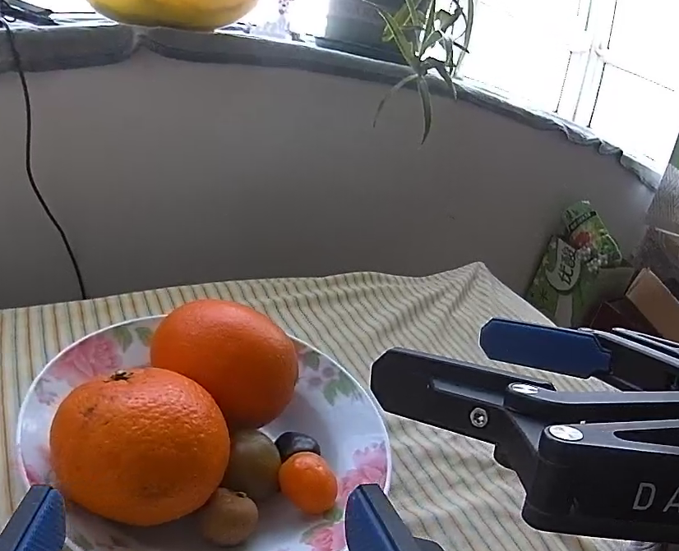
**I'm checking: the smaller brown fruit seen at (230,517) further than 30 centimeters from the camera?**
no

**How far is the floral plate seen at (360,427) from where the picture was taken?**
roughly 24.9 centimeters

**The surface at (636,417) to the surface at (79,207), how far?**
roughly 46.4 centimeters

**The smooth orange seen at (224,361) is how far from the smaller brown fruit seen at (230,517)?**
roughly 7.0 centimeters

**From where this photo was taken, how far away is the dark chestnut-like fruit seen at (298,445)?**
roughly 22.9 centimeters

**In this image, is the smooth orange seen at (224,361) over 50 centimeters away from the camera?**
no

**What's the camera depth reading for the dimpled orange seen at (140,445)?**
roughly 15.6 centimeters

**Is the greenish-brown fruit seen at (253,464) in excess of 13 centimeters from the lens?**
yes

